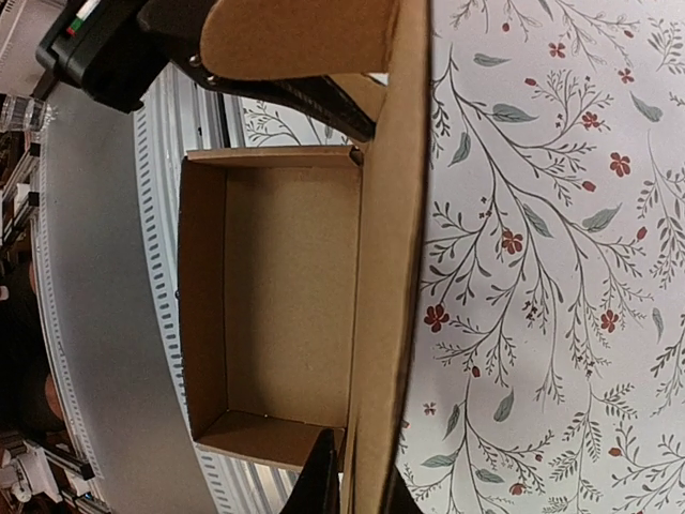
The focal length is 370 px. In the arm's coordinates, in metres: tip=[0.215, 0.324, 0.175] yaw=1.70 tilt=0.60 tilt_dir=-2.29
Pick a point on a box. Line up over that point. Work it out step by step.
Box: at (301, 241)
Where the gripper would land: (445, 330)
Offset right in the picture ≈ -0.077 m
Offset up in the picture ≈ 0.062 m
Picture right, in the arm's axes = (cos(yaw), sin(yaw)) = (cos(1.70), sin(1.70)) = (-0.129, 0.992)
Picture up, in the arm's axes = (-sin(yaw), cos(yaw)) = (-0.992, -0.129)
Move = offset right × picture right + offset up × picture up = -0.077 × (-0.129, 0.992) + 0.062 × (-0.992, -0.129) = (-0.052, -0.084) m
Goal = tip + move = (0.215, 0.324) + (-0.052, -0.084) = (0.163, 0.240) m
Length of the move = √((-0.052)² + (-0.084)²) = 0.099 m
Lined up before the move (within 0.02 m)? 0.099 ≥ 0.02, so no
